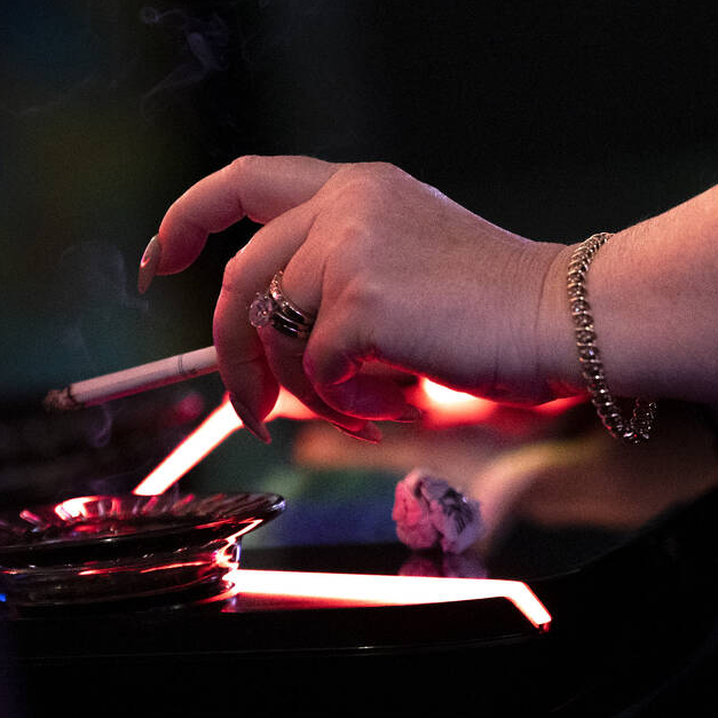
Along the camera's viewing axis, the ashtray at <120, 550> is 46.4 cm out.
Along its longest axis, the gold bracelet at <594, 357> measures 6.6 cm.
As the crow flies, the gold bracelet at <594, 357> to the ashtray at <120, 550> is 16.2 cm.
